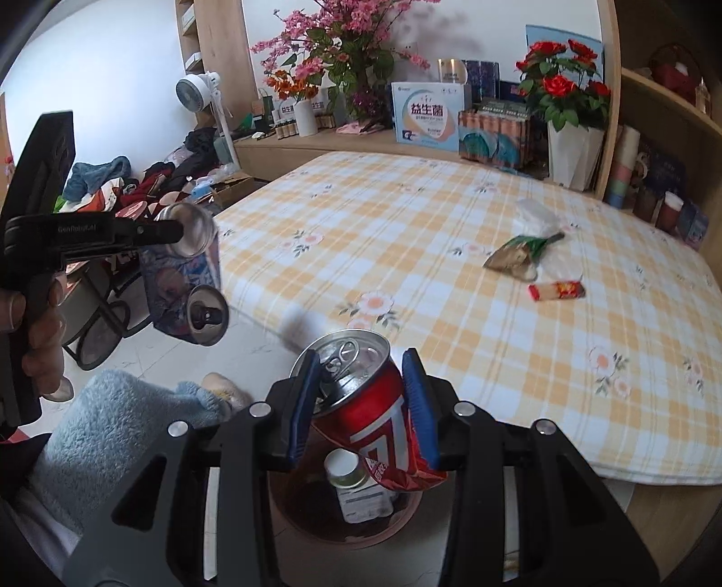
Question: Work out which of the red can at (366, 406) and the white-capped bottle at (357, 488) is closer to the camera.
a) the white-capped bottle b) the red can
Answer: b)

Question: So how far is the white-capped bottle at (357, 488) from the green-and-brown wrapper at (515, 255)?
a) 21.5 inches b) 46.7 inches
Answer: a)

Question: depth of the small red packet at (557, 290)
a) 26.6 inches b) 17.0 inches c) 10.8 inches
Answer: c)

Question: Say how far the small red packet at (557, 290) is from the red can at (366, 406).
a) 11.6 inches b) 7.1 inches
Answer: a)

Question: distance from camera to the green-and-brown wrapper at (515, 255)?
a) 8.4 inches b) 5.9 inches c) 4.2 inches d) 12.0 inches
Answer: d)

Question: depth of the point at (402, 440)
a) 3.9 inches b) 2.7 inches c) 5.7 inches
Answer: a)

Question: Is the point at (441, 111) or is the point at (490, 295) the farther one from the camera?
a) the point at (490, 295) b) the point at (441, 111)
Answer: b)

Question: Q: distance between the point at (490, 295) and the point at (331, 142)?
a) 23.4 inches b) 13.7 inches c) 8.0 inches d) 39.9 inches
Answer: d)

